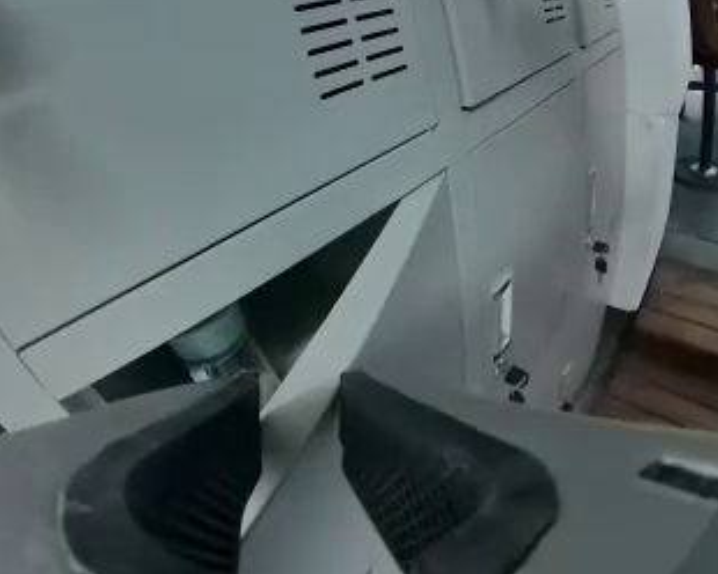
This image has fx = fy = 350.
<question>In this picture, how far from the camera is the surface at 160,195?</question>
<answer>4.8 in.</answer>
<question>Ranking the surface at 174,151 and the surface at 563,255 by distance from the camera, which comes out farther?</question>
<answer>The surface at 563,255.</answer>
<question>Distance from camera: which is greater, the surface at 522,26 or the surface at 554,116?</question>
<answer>The surface at 554,116.</answer>
